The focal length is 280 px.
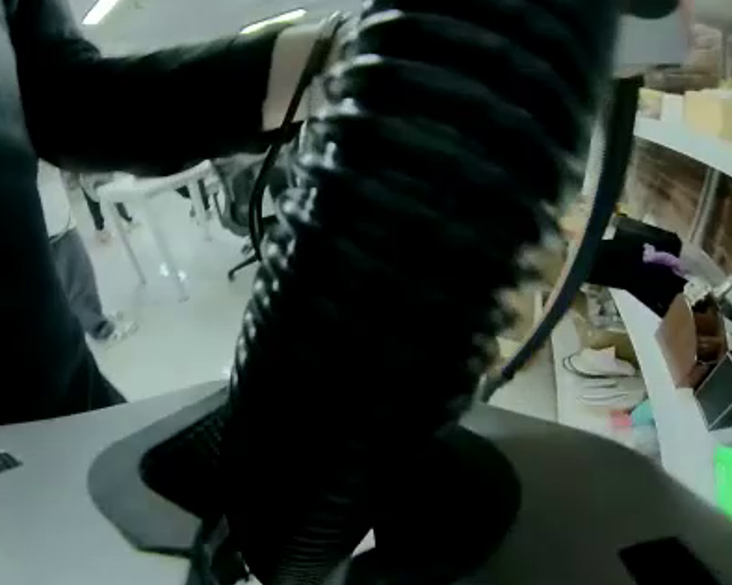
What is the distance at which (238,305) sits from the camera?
5.168ft

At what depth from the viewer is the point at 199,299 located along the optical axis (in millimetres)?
1596

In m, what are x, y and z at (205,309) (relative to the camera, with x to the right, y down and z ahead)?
(-0.955, 0.127, 1.532)

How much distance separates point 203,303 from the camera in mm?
1571

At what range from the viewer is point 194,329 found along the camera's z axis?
139.3 centimetres

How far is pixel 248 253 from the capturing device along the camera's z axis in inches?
78.65

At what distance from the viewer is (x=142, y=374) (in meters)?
1.116

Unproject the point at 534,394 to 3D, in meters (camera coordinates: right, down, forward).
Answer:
(0.708, 0.436, 1.144)

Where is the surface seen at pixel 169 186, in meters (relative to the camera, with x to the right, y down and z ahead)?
(-1.082, -0.574, 1.249)

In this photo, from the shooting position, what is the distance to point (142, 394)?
3.378 ft

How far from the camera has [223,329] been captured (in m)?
1.411

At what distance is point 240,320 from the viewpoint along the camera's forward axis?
147.9cm
